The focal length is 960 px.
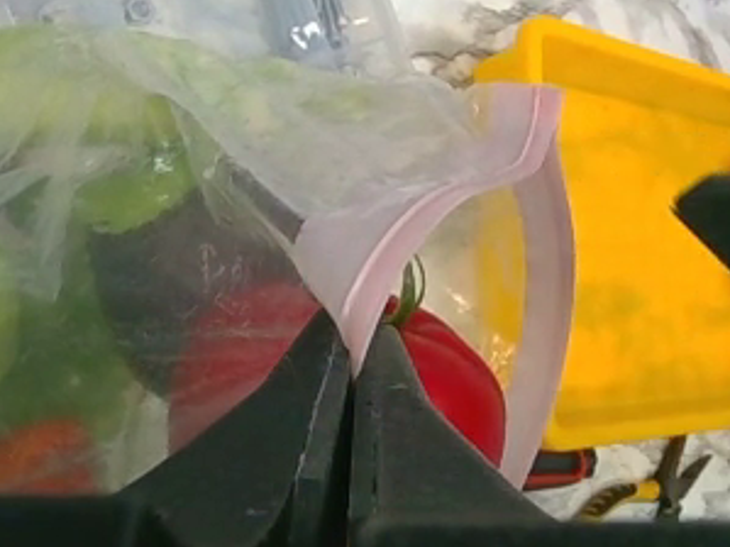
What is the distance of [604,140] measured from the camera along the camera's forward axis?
0.67m

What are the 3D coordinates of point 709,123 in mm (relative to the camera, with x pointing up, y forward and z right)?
(118, 740, 271)

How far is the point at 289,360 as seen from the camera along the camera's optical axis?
0.12m

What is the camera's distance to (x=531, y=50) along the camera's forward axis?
1.756ft

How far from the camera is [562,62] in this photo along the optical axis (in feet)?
1.95

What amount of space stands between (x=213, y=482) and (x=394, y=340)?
5.2cm

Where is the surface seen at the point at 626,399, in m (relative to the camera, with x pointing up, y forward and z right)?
(-0.086, 0.659, 0.180)

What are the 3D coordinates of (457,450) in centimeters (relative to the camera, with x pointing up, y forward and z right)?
(-1.7, 9.3, 0.9)

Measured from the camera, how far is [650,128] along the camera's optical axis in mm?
702

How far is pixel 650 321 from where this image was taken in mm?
685

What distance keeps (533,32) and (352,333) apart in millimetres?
444

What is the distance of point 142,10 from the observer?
0.45 m

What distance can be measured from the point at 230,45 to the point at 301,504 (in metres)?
0.42

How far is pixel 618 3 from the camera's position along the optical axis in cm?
69.5

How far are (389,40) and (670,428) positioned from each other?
299 mm

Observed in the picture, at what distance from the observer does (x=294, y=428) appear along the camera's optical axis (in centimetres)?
9.9
